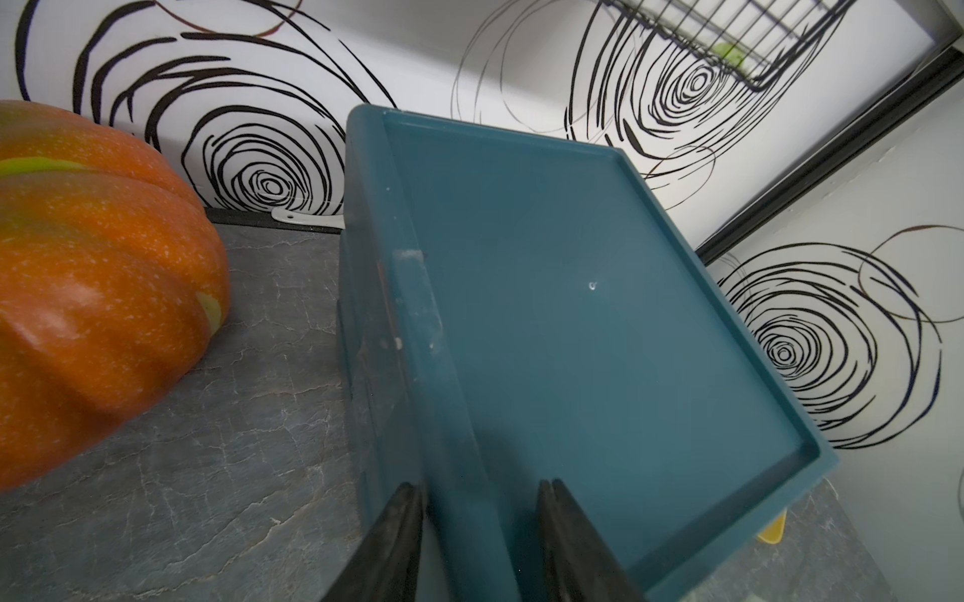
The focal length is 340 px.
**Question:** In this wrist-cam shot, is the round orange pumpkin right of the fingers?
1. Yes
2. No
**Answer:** 2. No

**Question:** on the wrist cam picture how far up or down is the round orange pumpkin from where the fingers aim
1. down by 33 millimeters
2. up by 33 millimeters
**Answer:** 2. up by 33 millimeters

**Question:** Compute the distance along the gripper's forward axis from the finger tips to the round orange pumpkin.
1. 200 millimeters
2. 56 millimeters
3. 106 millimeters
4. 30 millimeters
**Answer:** 3. 106 millimeters

